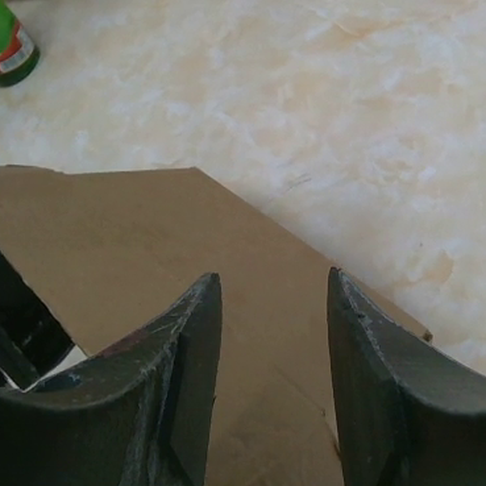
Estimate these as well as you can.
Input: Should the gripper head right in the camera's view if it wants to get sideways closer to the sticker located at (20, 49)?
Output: no
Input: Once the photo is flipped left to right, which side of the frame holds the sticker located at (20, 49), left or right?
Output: right
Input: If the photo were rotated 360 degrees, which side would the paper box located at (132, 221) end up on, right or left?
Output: left
